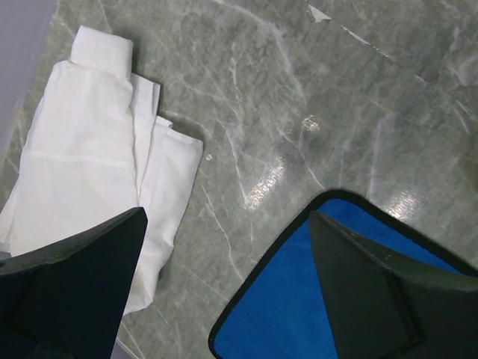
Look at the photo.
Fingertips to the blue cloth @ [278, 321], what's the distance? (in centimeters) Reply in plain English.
I'd put it at 24.3 cm.
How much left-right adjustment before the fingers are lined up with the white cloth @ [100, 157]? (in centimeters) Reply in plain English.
Around 16.2 cm left.
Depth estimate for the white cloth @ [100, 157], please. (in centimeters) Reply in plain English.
Somewhere near 35.1 cm.
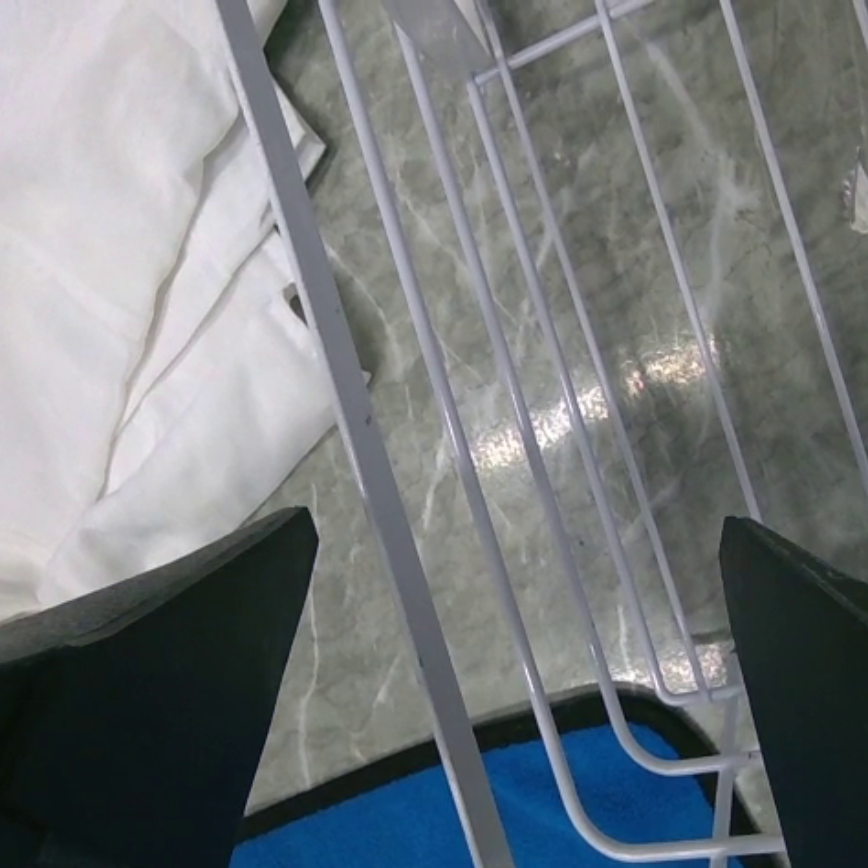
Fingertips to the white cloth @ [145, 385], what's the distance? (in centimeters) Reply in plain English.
I'd put it at 19.6 cm.
